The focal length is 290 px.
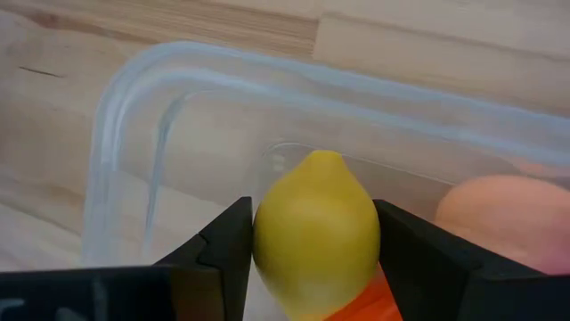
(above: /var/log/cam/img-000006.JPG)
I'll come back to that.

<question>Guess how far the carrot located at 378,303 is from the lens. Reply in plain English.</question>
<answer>Looks like 111 millimetres.</answer>
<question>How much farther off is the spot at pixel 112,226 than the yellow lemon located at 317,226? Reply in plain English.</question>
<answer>Roughly 86 millimetres.</answer>
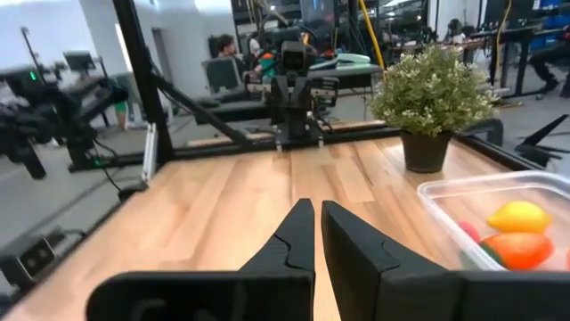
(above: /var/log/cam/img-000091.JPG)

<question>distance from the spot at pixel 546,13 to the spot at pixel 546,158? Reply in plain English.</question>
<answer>Around 4032 millimetres.</answer>
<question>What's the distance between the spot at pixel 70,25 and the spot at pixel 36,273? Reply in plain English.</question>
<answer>Best guess: 4465 millimetres.</answer>
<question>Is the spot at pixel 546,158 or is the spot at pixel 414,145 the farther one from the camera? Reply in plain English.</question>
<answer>The spot at pixel 546,158, by depth.</answer>
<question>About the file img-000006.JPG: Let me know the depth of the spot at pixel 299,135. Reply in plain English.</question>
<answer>140 millimetres.</answer>
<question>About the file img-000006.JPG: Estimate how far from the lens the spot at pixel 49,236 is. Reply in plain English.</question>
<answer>It's 183 millimetres away.</answer>
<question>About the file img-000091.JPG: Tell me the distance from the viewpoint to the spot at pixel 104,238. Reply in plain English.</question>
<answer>Roughly 466 millimetres.</answer>
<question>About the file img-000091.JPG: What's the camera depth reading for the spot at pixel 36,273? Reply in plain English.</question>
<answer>Looks like 375 millimetres.</answer>
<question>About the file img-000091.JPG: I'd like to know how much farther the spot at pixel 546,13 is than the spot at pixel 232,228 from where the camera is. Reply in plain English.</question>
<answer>Roughly 3080 millimetres farther from the camera.</answer>
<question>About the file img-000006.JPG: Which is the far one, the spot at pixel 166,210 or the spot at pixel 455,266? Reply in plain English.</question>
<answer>Looks like the spot at pixel 166,210.</answer>
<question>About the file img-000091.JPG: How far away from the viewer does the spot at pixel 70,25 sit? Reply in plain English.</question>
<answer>That's 3643 millimetres.</answer>
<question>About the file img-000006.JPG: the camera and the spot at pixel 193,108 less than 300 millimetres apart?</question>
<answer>Yes.</answer>
